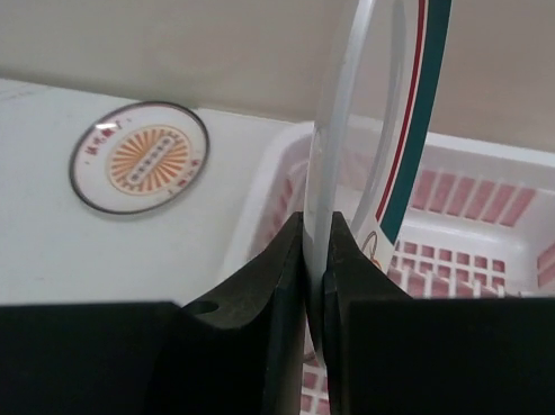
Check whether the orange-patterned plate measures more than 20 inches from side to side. no
